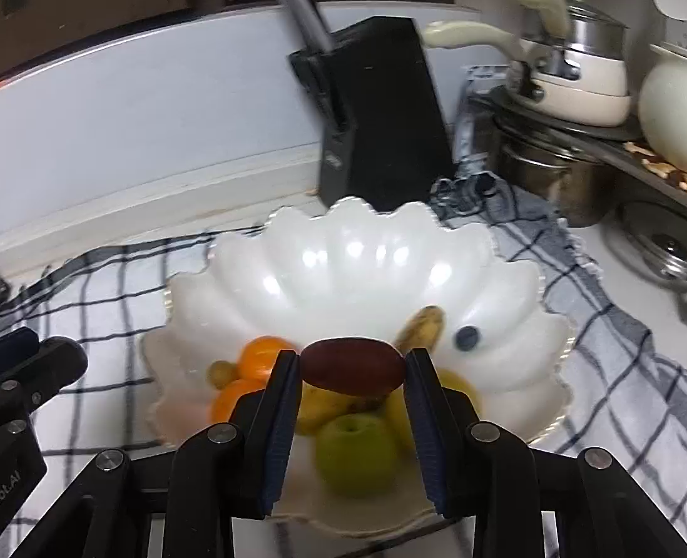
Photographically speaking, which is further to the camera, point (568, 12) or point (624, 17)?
point (624, 17)

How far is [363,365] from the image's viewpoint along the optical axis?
11.7cm

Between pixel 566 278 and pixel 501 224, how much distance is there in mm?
111

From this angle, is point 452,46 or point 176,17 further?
point 176,17

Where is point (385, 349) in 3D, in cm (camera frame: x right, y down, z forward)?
(1.3, 2.2, 12.0)

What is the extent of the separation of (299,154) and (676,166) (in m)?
0.47

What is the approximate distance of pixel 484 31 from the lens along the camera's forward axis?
0.996 ft

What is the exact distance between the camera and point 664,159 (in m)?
0.30

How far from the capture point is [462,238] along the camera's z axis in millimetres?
318

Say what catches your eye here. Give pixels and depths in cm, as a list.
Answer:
- dark red fruit (353, 362): 11.7 cm
- scalloped white bowl (378, 261): 34.8 cm

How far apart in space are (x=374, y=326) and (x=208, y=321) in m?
0.14

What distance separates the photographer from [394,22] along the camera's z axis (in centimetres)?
33.1

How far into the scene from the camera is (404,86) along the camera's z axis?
366 millimetres

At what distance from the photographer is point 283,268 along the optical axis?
34.5 centimetres

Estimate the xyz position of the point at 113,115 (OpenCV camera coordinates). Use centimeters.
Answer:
(-27.7, -19.2, 37.3)

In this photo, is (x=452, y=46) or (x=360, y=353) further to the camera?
(x=452, y=46)

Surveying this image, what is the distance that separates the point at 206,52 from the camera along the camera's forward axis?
1.225ft

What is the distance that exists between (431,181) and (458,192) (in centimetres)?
3.6
